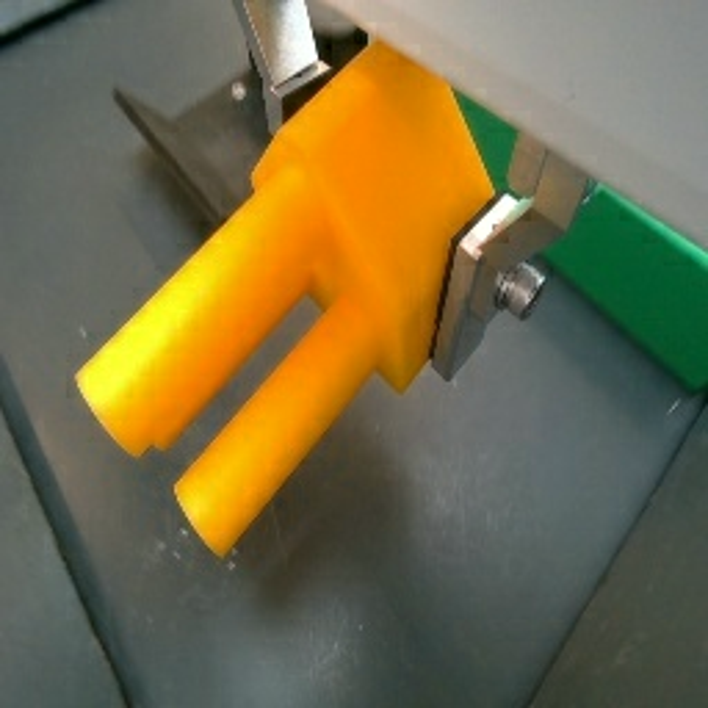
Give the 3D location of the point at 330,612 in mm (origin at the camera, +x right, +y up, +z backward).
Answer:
(-6, -78, -176)

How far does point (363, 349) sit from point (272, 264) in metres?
0.031

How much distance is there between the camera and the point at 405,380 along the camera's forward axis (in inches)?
5.09

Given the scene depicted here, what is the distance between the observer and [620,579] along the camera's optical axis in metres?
0.168

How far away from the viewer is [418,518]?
191 millimetres

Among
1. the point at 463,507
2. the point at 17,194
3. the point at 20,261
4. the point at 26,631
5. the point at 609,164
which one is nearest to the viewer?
the point at 609,164

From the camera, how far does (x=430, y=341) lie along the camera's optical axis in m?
0.131

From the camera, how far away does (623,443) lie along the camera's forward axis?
8.02 inches

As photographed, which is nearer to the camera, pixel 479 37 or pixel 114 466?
pixel 479 37

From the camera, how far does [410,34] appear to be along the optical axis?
7.5 cm

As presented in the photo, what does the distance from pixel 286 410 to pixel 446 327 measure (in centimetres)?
4.9

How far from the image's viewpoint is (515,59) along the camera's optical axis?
6.4 cm

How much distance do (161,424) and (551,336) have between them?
0.656 ft

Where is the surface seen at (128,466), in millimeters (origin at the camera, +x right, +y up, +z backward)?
(-103, -39, -204)

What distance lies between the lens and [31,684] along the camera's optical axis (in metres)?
0.145

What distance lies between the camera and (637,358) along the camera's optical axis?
22.3 centimetres

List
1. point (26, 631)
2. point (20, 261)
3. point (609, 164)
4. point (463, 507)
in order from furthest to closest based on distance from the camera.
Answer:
1. point (20, 261)
2. point (463, 507)
3. point (26, 631)
4. point (609, 164)

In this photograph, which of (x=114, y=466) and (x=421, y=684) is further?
(x=114, y=466)

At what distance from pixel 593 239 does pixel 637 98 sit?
188 millimetres

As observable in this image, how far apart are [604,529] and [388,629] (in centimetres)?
10.0

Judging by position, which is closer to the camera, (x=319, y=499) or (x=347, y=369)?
(x=347, y=369)

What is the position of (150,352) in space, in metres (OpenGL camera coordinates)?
(-0.045, 0.001, -0.100)

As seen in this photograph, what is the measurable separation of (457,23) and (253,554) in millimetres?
168
